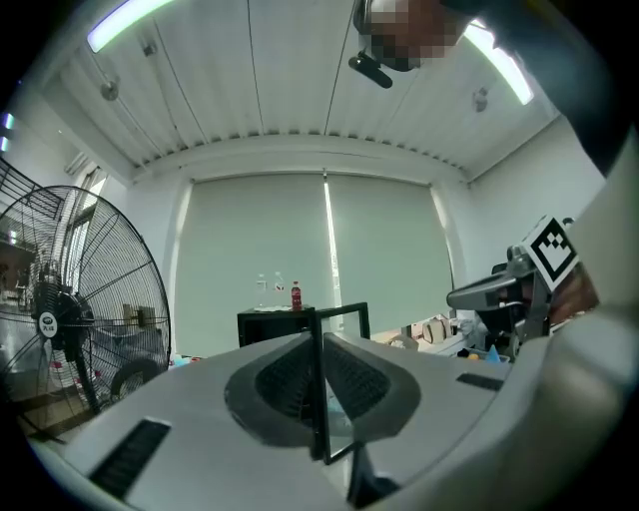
What's the depth to pixel (313, 161)? In metres, please.
1.76
How far away from the viewer does pixel (308, 162) sit? In metres, please.
1.76
depth of pixel (331, 155)
In metres, please.
1.74
